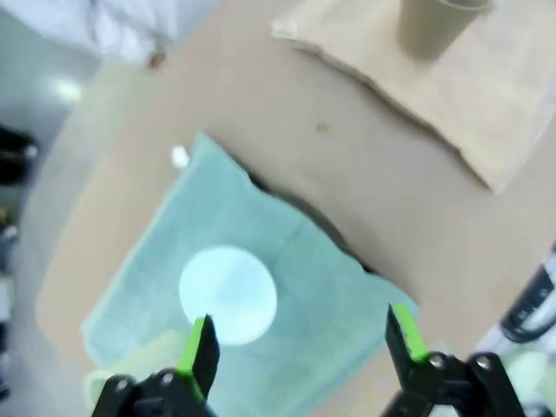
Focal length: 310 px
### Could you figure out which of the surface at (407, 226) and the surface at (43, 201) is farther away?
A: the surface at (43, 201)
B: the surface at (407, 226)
A

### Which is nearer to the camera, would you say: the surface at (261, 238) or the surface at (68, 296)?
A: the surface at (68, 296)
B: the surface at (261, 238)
B

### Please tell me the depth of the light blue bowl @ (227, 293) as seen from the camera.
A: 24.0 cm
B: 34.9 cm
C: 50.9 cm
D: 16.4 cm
B

